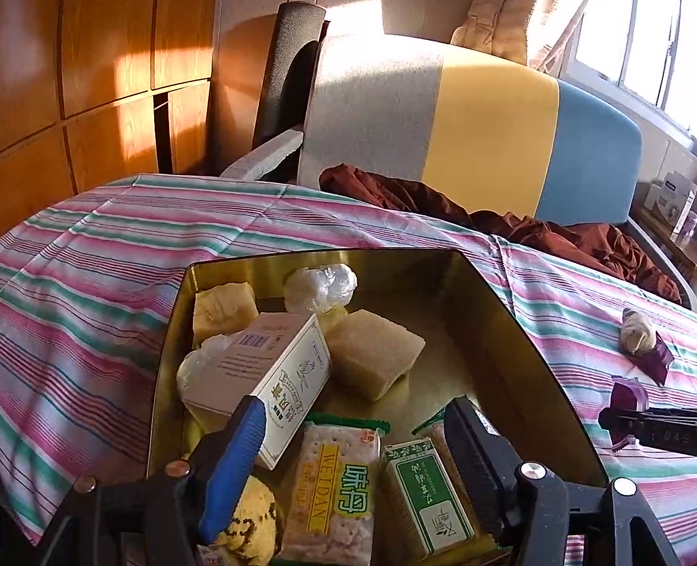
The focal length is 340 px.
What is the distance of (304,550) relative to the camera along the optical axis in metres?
0.137

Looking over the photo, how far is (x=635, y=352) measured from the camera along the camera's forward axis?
0.316m

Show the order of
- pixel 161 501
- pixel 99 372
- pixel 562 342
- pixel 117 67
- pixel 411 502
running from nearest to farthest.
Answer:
pixel 161 501
pixel 411 502
pixel 99 372
pixel 562 342
pixel 117 67

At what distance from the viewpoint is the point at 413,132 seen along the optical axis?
35.90 inches

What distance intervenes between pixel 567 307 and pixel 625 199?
2.831 feet

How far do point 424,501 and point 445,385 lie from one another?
12.5 cm

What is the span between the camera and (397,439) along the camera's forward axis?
0.739 feet

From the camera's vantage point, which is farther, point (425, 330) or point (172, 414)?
point (425, 330)

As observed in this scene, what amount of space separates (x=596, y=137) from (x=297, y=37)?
1.021 m

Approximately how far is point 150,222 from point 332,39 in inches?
32.24

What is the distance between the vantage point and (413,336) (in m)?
0.262

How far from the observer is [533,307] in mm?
377

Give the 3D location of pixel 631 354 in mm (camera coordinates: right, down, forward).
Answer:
(376, 85, 324)

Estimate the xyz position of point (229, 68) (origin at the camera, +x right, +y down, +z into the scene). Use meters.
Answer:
(-0.472, -0.870, 1.099)

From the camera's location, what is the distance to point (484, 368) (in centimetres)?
28.5

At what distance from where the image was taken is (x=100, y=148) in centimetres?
69.5

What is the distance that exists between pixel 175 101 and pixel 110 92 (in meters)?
0.283

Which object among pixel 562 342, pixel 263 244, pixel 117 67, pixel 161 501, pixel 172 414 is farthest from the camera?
pixel 117 67

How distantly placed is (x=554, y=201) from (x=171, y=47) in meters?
1.351

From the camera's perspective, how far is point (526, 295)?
15.58 inches

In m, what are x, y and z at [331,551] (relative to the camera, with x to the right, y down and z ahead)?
(-0.010, 0.141, 0.137)

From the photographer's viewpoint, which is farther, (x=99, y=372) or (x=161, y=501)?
(x=99, y=372)

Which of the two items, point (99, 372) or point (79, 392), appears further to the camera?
point (99, 372)
